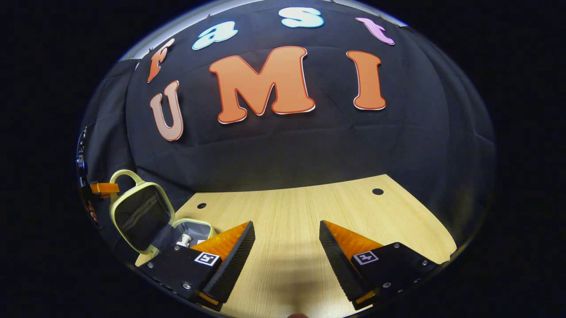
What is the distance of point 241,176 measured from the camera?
62.5 cm

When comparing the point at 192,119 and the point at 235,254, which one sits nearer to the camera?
the point at 235,254

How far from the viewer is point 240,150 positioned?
0.549m

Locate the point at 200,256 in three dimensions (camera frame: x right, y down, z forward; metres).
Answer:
(-0.056, 0.072, 0.063)

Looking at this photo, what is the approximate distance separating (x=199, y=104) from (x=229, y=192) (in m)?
0.508

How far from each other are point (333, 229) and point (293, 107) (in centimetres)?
44.3

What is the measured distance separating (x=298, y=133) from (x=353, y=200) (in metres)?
0.372

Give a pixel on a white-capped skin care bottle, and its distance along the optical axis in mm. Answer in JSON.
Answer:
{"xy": [183, 240], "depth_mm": 327}

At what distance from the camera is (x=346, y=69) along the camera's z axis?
1.203ft

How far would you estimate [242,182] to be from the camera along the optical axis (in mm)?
643

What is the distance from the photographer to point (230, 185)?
654 mm

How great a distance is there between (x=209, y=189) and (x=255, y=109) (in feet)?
1.697

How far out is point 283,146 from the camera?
53.8 cm

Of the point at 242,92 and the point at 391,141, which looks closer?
the point at 242,92

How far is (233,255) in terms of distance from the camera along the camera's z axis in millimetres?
79

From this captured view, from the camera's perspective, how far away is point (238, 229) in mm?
125

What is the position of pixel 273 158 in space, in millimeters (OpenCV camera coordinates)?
(-40, -21, 571)

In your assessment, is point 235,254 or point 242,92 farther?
point 242,92
